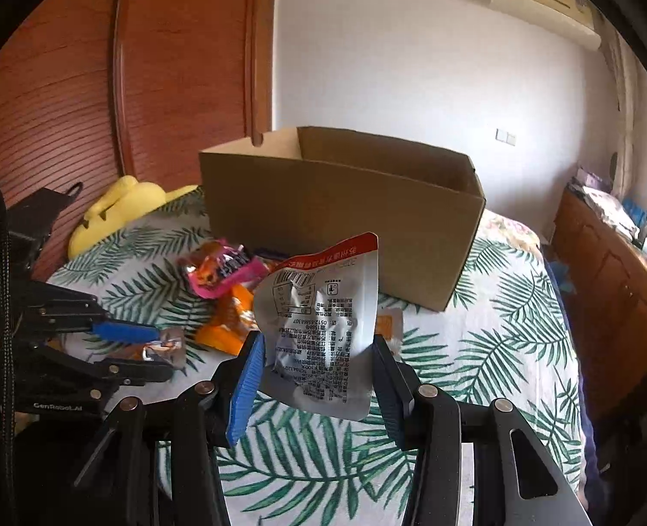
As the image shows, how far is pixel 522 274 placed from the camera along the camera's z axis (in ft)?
1.00

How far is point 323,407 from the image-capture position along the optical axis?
0.11 m

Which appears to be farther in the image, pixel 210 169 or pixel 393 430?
pixel 210 169

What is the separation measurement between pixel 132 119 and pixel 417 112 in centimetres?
179.1

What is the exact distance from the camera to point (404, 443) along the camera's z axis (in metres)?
0.06

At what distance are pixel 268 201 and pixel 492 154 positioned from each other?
1970 mm

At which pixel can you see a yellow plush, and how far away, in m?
[116, 208], 0.580 m

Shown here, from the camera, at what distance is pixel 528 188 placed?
59.71 inches

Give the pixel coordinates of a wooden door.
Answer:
[64,91]

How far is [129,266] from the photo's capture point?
11.04 inches

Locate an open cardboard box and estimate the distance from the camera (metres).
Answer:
(344, 208), 0.229 metres

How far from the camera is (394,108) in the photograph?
1.70m

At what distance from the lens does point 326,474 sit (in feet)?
0.41

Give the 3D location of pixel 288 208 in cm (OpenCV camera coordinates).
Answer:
(-3.4, -5.3, 25.6)

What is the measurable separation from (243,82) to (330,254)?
1.33 m

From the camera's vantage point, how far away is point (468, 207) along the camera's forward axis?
17.9cm

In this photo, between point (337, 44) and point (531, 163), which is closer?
point (531, 163)

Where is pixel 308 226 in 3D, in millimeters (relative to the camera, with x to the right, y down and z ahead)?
(-15, -36, 259)

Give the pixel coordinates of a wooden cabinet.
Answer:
(615, 285)

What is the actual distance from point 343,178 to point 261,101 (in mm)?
2192
